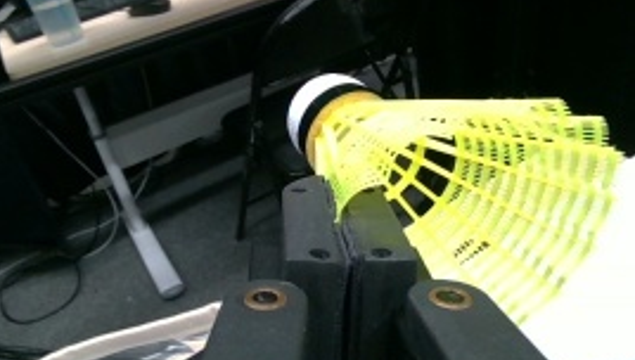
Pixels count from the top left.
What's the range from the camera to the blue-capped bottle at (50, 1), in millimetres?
Estimated at 1060 millimetres.
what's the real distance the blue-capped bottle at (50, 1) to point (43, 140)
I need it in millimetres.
About 804 millimetres, straight-line.
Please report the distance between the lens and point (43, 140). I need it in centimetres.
Approximately 172.5 centimetres.
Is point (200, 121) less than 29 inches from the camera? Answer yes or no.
No
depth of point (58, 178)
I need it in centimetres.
About 181.1 centimetres from the camera.
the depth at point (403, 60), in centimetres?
Close to 131.9 centimetres.
